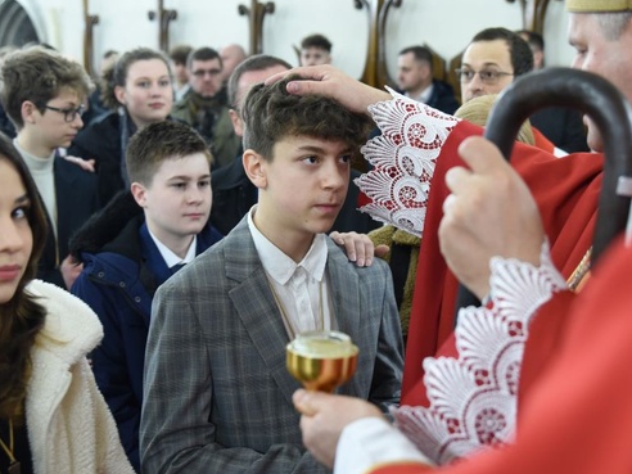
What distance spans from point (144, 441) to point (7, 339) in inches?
14.3

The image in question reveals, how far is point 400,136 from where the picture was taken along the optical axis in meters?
2.05

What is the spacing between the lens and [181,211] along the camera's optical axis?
2908 mm

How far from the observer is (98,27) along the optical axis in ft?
37.8

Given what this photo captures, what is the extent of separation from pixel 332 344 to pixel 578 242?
2.52 ft

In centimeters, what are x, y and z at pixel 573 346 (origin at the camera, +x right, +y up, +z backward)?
(29, -12, -96)

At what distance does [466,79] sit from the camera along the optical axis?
4143mm

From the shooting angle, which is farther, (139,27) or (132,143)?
(139,27)

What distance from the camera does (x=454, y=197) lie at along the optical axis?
3.83 ft

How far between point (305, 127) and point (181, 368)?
611mm

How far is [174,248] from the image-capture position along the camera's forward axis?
9.64 feet

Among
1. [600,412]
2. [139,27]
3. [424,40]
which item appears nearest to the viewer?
[600,412]

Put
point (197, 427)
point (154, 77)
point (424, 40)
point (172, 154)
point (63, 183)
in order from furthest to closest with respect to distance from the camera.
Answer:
point (424, 40) → point (154, 77) → point (63, 183) → point (172, 154) → point (197, 427)

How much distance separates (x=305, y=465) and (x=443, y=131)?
826mm

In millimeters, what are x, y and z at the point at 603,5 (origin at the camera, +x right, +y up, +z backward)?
(486, 391, -1462)

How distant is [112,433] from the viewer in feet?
6.24

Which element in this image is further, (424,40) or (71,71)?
(424,40)

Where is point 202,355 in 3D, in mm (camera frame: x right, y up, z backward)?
(-243, -253, -1874)

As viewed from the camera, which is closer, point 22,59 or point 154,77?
point 22,59

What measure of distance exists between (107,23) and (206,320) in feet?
33.4

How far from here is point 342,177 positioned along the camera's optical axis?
2059mm

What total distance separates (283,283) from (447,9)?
647 cm

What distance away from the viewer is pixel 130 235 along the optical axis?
289 centimetres
